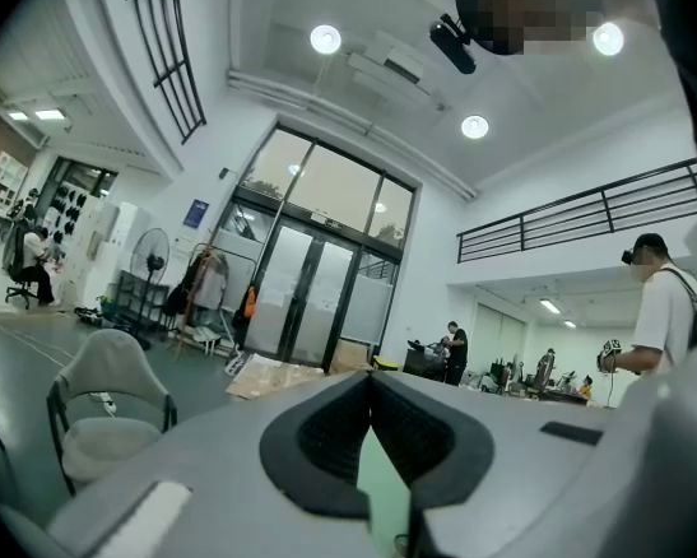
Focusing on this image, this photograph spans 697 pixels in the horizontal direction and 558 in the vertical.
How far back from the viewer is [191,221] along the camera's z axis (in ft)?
8.059

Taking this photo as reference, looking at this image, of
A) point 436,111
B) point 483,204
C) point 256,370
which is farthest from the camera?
point 483,204

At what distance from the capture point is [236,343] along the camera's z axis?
2740 millimetres

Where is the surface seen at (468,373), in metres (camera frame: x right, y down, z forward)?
(2.385, 1.942, 3.231)

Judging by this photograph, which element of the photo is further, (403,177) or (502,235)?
(403,177)

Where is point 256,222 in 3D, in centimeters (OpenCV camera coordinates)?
(-156.0, -95.2, 305.2)

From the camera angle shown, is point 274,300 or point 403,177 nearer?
point 274,300

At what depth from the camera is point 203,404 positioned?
126.0 centimetres

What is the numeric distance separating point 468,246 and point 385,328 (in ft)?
8.151

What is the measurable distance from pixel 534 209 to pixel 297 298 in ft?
14.244

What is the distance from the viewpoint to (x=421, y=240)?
3659mm

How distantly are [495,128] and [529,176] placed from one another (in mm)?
1206

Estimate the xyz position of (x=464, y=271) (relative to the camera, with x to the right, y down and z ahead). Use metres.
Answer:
(2.326, -0.139, 3.470)

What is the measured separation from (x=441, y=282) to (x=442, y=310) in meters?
0.591

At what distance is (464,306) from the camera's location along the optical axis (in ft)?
12.790

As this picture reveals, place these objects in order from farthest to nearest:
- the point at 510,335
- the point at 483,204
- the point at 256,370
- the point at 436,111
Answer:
the point at 510,335 > the point at 483,204 > the point at 436,111 > the point at 256,370

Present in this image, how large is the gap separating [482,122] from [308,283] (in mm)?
4145

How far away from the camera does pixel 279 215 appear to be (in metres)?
3.135

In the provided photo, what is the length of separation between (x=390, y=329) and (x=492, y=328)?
320.0 centimetres

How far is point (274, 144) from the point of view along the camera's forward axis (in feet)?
10.671

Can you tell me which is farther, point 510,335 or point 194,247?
point 510,335

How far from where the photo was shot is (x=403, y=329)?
339.3 cm

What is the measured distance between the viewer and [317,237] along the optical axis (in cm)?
331.7
